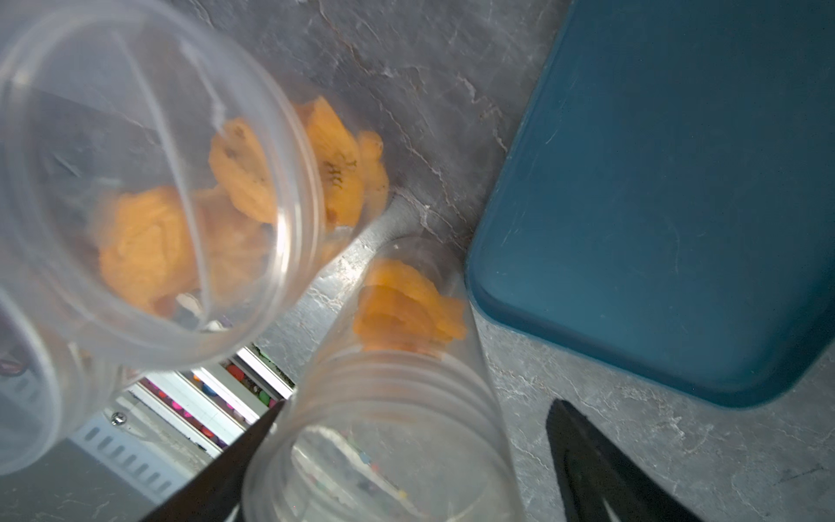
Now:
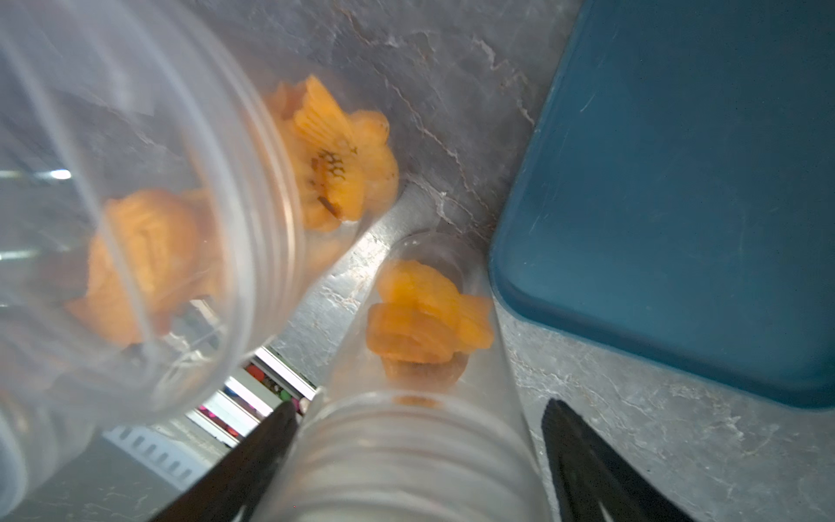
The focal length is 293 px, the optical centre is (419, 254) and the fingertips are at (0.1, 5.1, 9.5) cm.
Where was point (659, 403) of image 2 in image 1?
[613, 404]
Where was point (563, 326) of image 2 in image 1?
[530, 330]
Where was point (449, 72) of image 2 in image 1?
[436, 102]
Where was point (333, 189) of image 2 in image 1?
[331, 196]
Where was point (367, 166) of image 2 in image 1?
[363, 178]
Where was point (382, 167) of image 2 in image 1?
[375, 179]
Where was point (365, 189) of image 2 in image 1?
[359, 197]
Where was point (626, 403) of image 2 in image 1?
[584, 404]
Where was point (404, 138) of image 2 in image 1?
[394, 156]
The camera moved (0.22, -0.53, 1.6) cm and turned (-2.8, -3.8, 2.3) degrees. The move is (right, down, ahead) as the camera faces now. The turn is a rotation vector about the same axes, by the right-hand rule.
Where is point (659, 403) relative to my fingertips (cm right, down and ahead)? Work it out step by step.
In image 1: (613, 404)
Lens distortion: small, but non-square pixels can throw off triangulation
Estimated depth ≈ 18.5 cm
Right of the camera ≈ 15.2 cm
Down from the camera ≈ 8.8 cm
Offset = (right, down, depth) − fingertips = (15.2, 8.8, 18.5) − (0.1, 5.1, 9.5) = (15.1, 3.7, 9.0) cm
Would the fingertips close on that exact spot? no
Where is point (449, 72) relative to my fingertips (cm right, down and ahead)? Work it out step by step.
In image 1: (436, 102)
Lens distortion: small
Corrected for the turn = (436, 102) rotated by (2.8, 3.8, -2.3) degrees = (450, 81)
Shift in y = 81 − 72 = 9 px, too small to triangulate
Estimated depth ≈ 13.4 cm
Right of the camera ≈ 1.4 cm
Down from the camera ≈ -7.7 cm
Offset = (right, down, depth) − fingertips = (1.4, -7.7, 13.4) − (0.1, 5.1, 9.5) = (1.3, -12.8, 3.9) cm
Would the fingertips close on that exact spot? no
